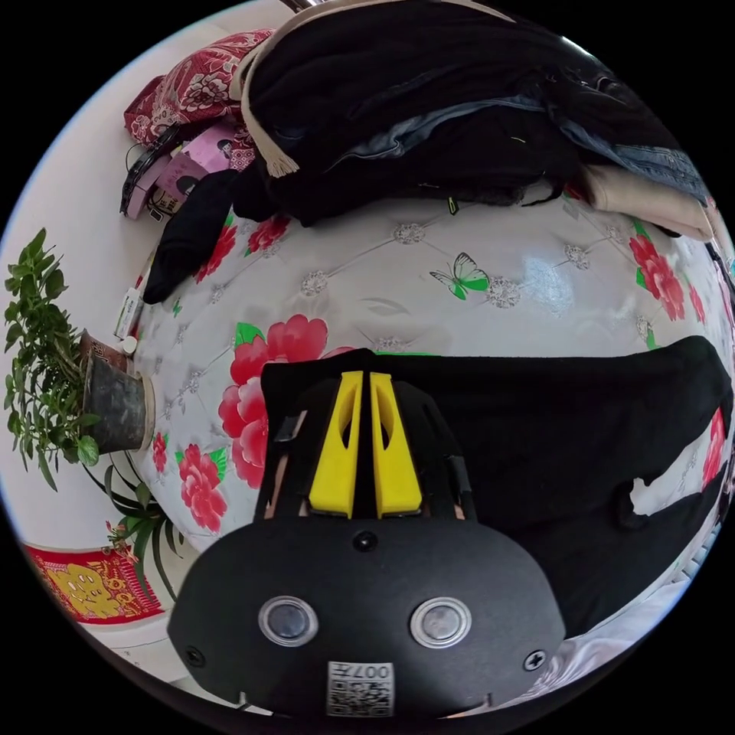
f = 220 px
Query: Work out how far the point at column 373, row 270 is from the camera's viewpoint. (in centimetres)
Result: 25 centimetres.
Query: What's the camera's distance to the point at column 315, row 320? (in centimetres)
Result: 26 centimetres.
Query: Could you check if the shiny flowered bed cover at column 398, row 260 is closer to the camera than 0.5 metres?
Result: Yes.
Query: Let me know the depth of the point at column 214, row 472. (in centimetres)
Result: 27 centimetres.
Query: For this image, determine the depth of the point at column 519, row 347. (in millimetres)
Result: 188 millimetres.
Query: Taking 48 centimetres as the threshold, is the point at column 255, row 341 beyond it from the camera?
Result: No.
